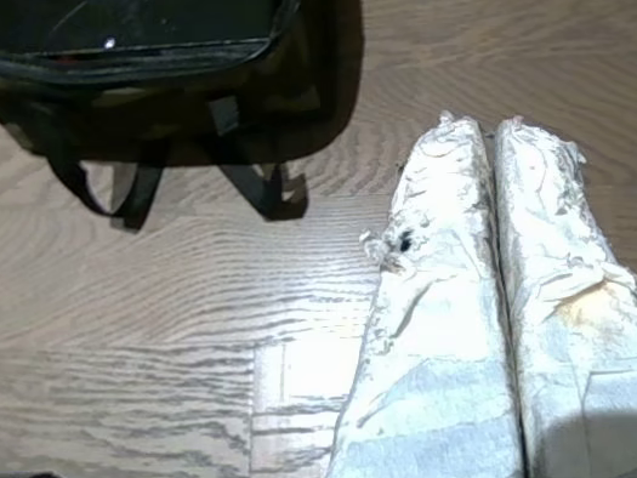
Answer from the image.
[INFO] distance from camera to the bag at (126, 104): 25.7 in.
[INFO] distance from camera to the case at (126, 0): 25.7 in.
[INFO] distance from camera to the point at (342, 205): 28.5 in.
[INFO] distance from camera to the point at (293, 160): 29.4 in.
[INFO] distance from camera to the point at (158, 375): 27.9 in.
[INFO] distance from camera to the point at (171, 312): 28.5 in.
